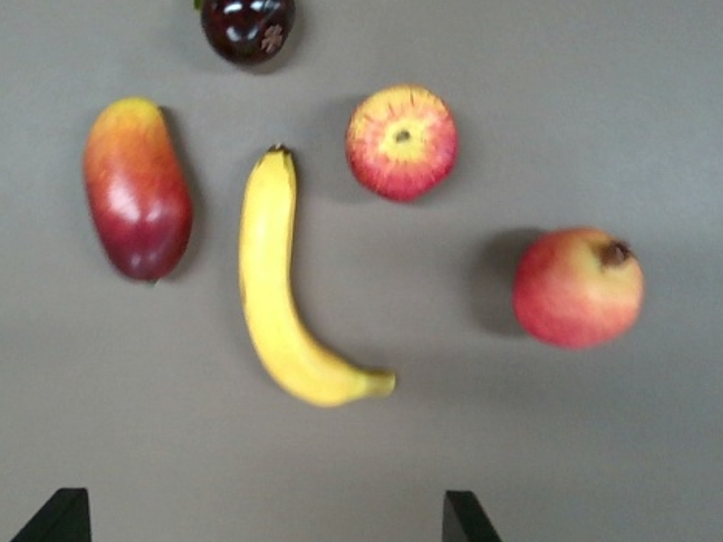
Suppose I rotate this shot 90° counterclockwise to make it portrait. Will the apple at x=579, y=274 sit lower or higher in the frame than the glossy dark purple fruit at x=245, y=6? Answer: higher
If a box is put right beside the apple on its right-hand side in the picture, is it horizontally closer to the glossy dark purple fruit at x=245, y=6 than the apple is? Answer: no
